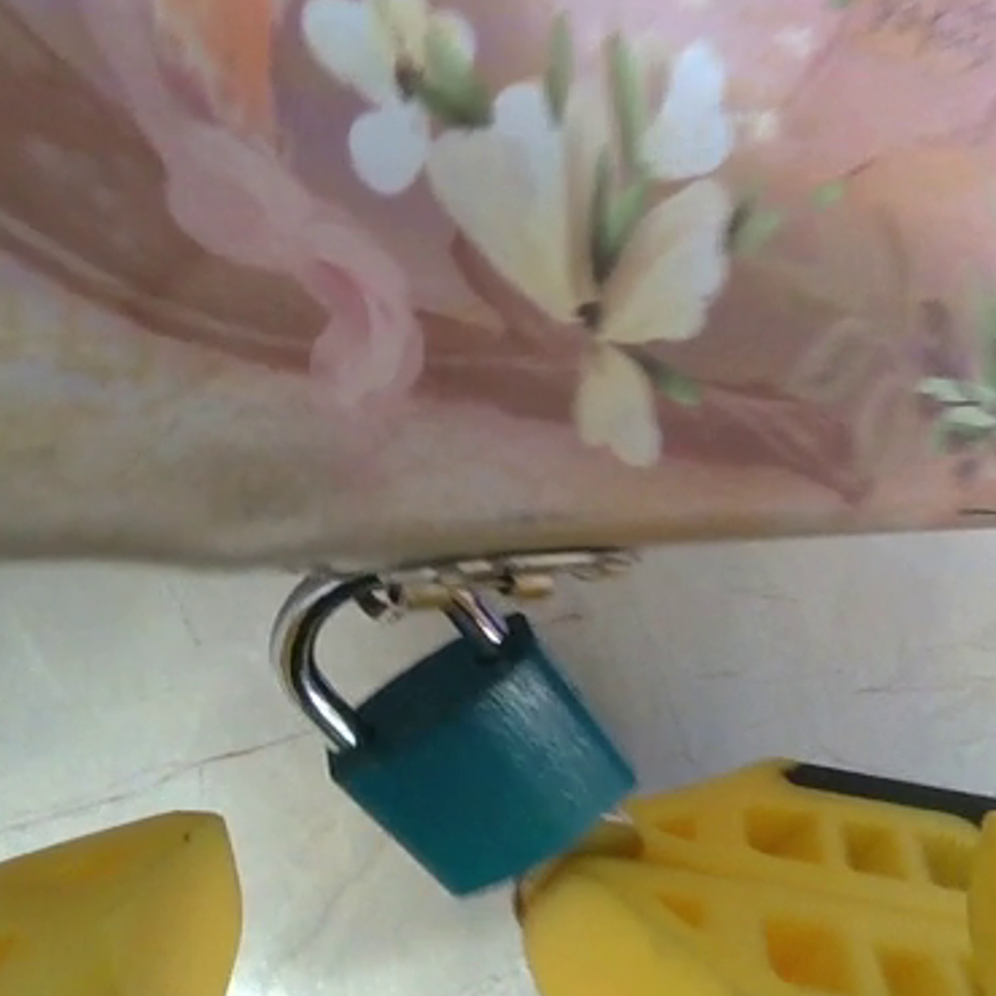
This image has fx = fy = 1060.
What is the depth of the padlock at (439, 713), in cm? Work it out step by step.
Actual size ~ 2.4 cm
Edge pixels: (340, 784), (537, 644)
Size in pixels = sqrt((537 - 340)**2 + (784 - 644)**2) = 242 px
Distance = focal length * actual size / size in pixels = 1060 * 2.4 / 242 = 10.5 cm
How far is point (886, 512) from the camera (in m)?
0.100
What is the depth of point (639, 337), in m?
0.077
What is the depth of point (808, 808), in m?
0.141
